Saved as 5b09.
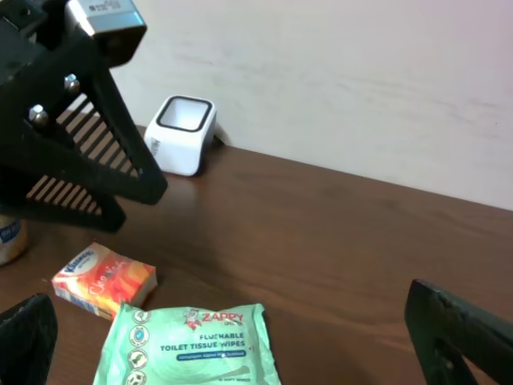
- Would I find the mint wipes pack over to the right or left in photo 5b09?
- Left
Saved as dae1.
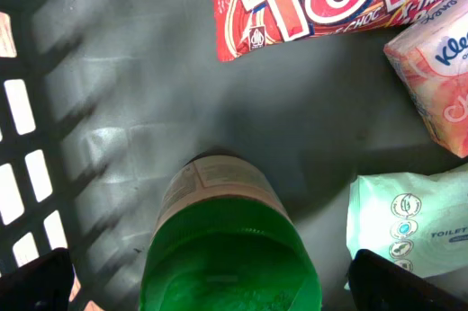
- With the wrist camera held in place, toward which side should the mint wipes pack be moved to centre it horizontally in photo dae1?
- Left
